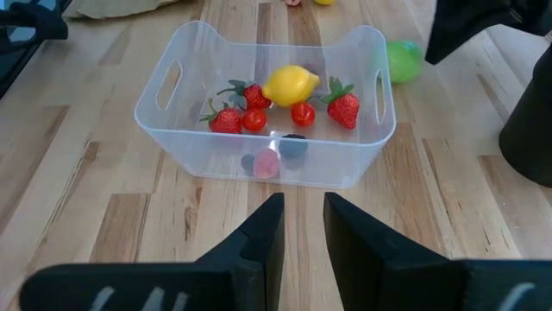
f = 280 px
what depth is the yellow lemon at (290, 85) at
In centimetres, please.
27.6 centimeters

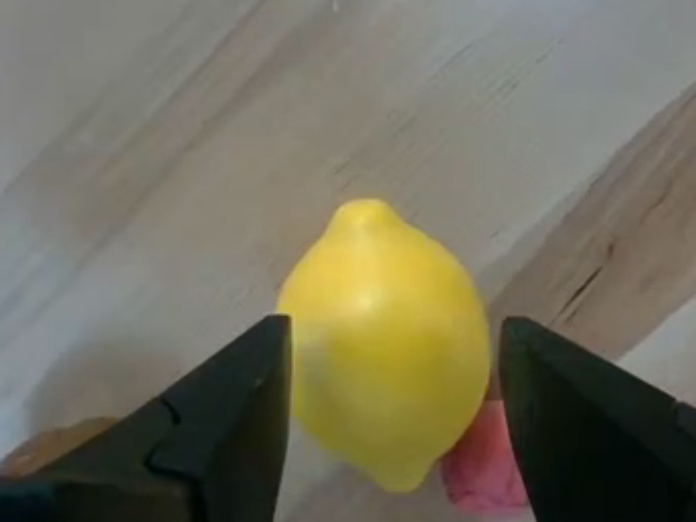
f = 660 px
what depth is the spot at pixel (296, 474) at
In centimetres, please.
16.5 centimeters

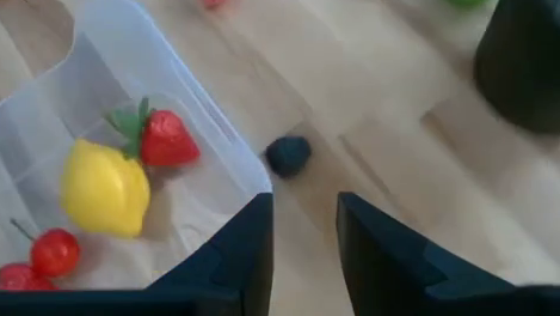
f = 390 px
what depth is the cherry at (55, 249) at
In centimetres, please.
21.1 centimeters

